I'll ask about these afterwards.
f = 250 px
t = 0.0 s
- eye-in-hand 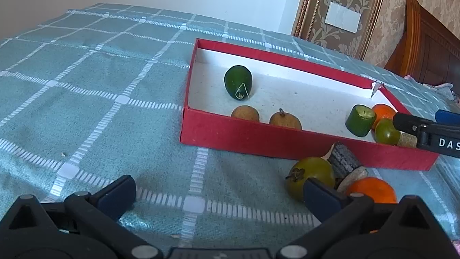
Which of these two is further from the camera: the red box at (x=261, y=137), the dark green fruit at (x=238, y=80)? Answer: the dark green fruit
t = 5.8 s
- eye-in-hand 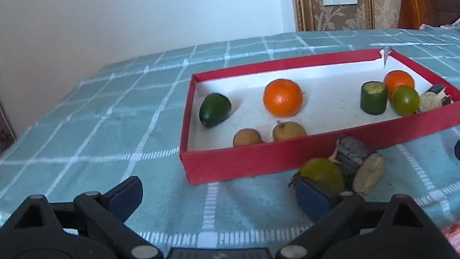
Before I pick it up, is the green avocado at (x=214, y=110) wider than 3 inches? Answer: no
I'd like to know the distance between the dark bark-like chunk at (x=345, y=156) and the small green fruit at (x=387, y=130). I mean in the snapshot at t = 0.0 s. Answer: 4.9 inches
